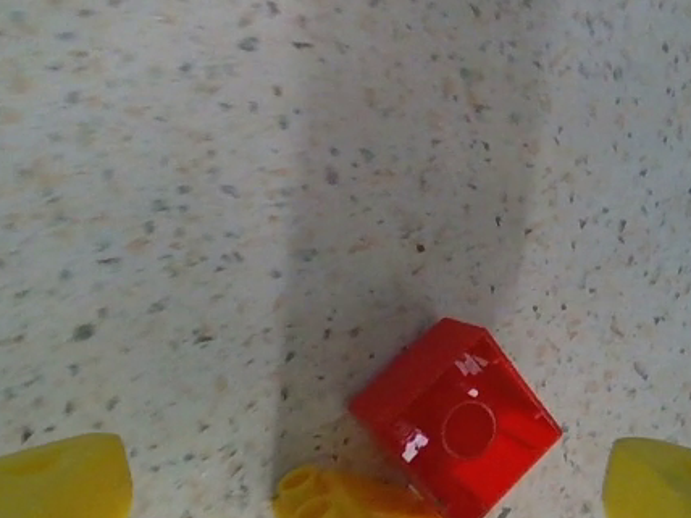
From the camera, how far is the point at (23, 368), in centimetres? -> ~12.8 cm
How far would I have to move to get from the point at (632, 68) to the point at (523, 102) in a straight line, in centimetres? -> ~3.5 cm
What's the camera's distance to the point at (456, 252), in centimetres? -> ~15.4 cm
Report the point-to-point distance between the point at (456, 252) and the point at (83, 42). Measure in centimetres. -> ~9.5 cm
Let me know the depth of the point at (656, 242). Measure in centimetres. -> ~17.1 cm
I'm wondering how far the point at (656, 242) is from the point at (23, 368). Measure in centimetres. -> ~15.9 cm
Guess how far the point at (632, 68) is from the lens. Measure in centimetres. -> ~16.6 cm
